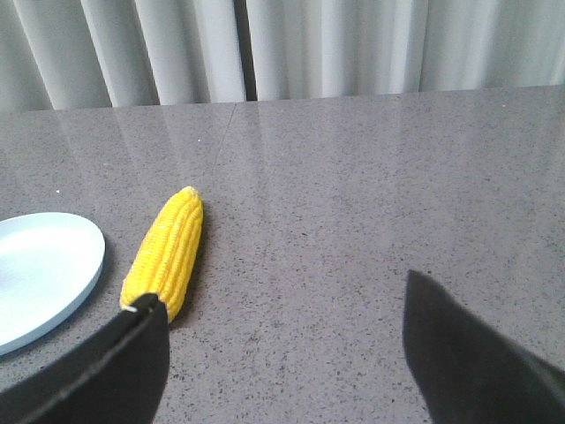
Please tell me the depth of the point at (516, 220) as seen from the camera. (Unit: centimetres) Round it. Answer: 45
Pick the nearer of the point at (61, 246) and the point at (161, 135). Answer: point at (61, 246)
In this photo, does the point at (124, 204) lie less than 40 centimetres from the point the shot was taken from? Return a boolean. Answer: false
